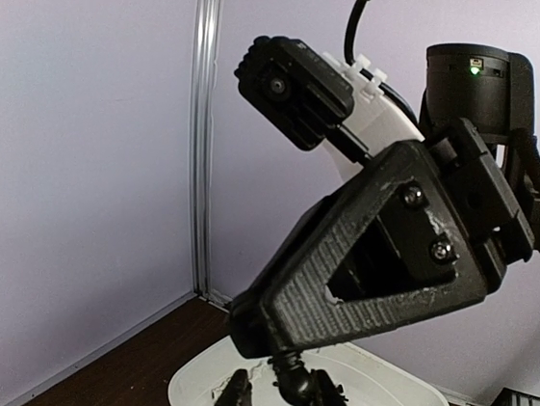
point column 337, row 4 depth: 45.6 cm
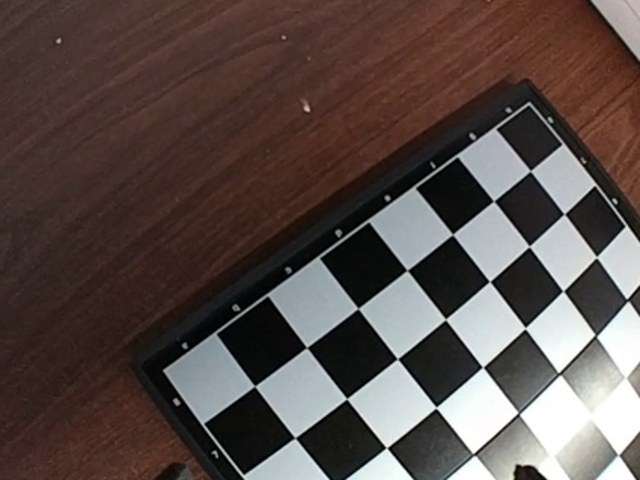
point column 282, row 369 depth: 23.8 cm
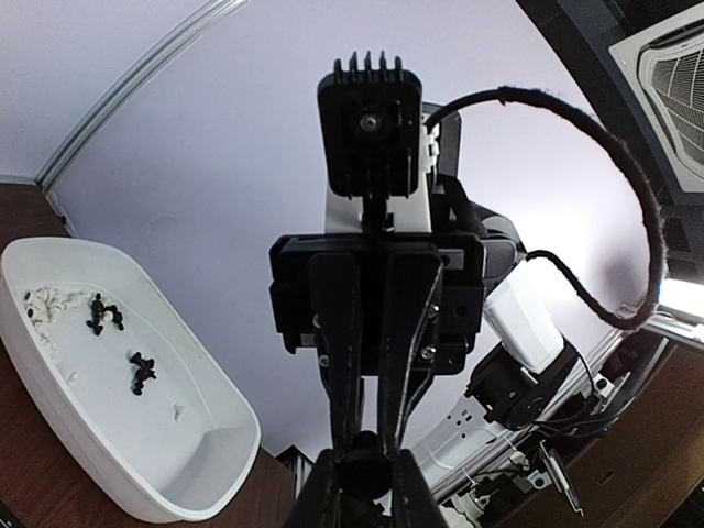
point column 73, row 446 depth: 24.4 cm
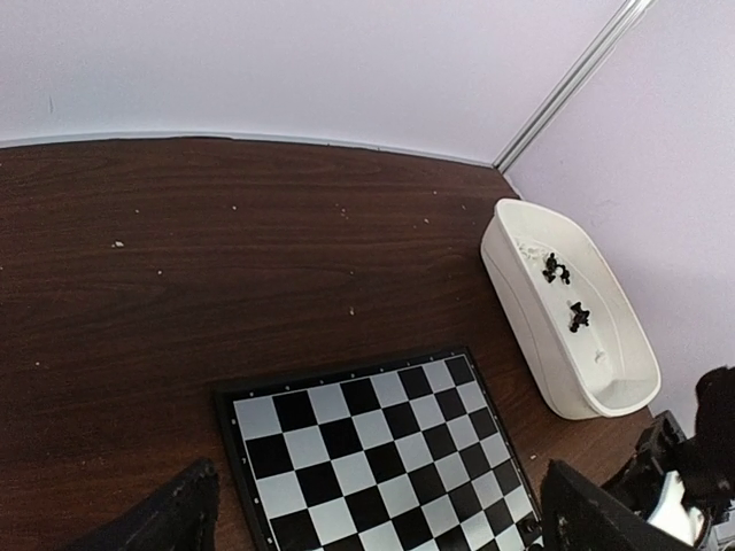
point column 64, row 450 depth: 20.4 cm
